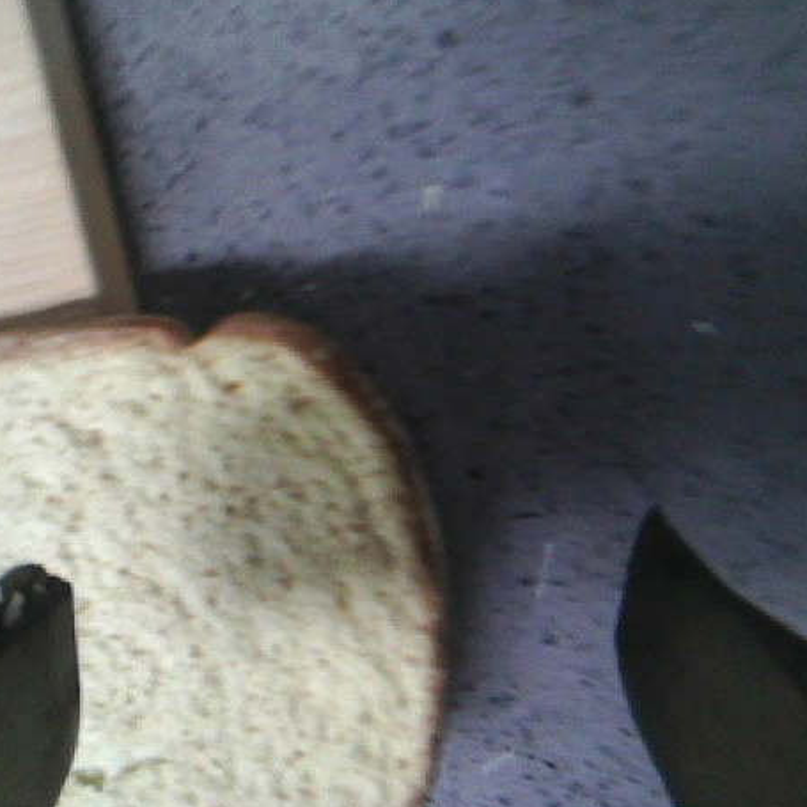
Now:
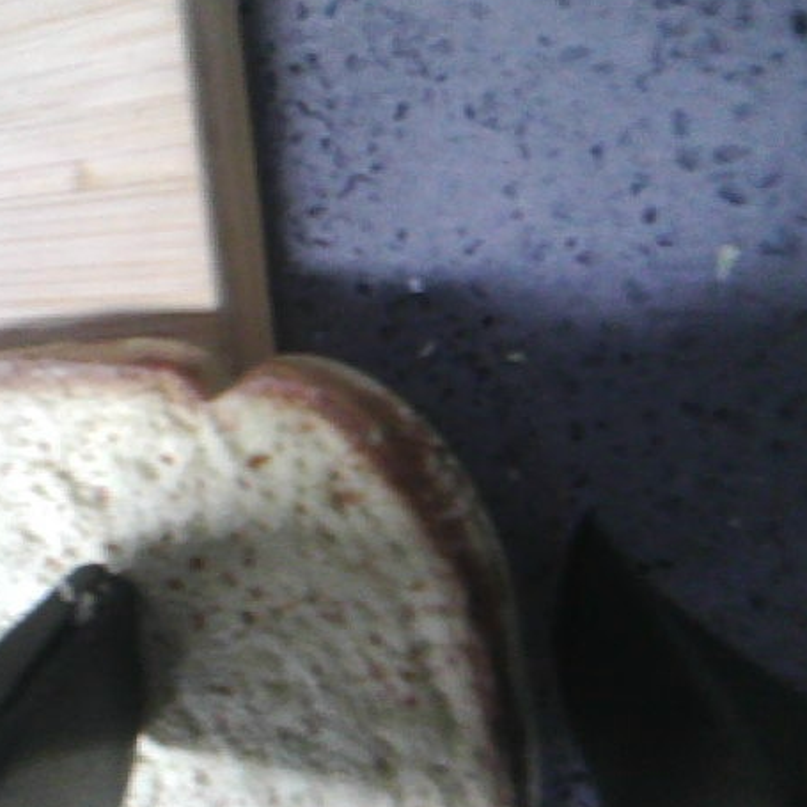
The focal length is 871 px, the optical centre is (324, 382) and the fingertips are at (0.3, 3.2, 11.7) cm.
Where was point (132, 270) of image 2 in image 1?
[19, 266]
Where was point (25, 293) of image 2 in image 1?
out of view
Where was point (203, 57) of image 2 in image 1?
[58, 100]
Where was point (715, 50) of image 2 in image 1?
[398, 60]
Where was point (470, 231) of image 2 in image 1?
[262, 203]
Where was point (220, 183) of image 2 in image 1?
[85, 189]
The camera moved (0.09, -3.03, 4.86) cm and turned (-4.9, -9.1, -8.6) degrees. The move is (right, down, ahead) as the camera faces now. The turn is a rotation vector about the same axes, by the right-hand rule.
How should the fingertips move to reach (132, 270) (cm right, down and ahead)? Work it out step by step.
Match in image 1: (19, 266)
Lens distortion: small
Corrected for the turn = (19, 266) rotated by (4.9, 9.1, 8.6) degrees = (189, 162)
Disparity in y = 162 - 270 = -108 px
Pixels from centre = 162 - 382 = -220 px
Depth = (focal length * move down - pixels from centre * move ahead) / disparity = (871 * (-3.03) - (-220) * 4.86) / (-108) = (-2639.13 - (-1069.2)) / (-108) = -1569.93 / (-108) = 14.5 cm
Right of the camera = (x - centre x) * depth / focal length = (132 - 324) * 14.5 / 871 = -3.2 cm
Down from the camera = (y - centre y) * depth / focal length = (270 - 382) * 14.5 / 871 = -1.9 cm
From the fingertips = (right, down, depth) - fingertips = (-3.2, -1.9, 14.5) - (0.3, 3.2, 11.7) = (-3.5, -5.1, 2.8) cm
Would the fingertips close on that exact spot? no
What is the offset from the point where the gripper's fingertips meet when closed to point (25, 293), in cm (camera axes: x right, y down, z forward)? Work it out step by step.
Match in image 1: out of view, so can't triangulate
Depth ~ 15.0 cm
Right of the camera = (x - centre x) * depth / focal length = (25 - 324) * 15.0 / 871 = -5.1 cm
Down from the camera = (y - centre y) * depth / focal length = (293 - 382) * 15.0 / 871 = -1.5 cm
From the fingertips = (right, down, depth) - fingertips = (-5.1, -1.5, 15.0) - (0.3, 3.2, 11.7) = (-5.4, -4.7, 3.3) cm
Would the fingertips close on that exact spot? no
